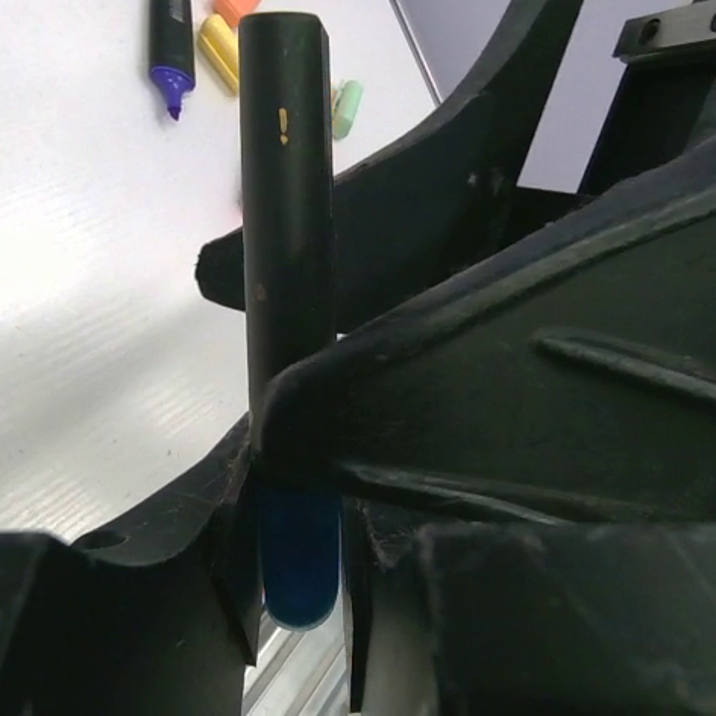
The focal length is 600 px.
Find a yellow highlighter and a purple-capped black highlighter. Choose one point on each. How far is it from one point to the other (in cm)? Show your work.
Yellow highlighter: pixel (217, 40), depth ≈ 35.3 cm
Purple-capped black highlighter: pixel (169, 26), depth ≈ 33.2 cm
Gap in the image plane ≈ 2.4 cm
Depth gap = 35.3 − 33.2 = 2.1 cm
Total distance = √(gap in the image plane² + depth gap²) = √(2.4² + 2.1²) = 3.2 cm
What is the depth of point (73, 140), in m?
0.296
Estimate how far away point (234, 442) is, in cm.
11.8
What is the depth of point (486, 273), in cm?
7.0
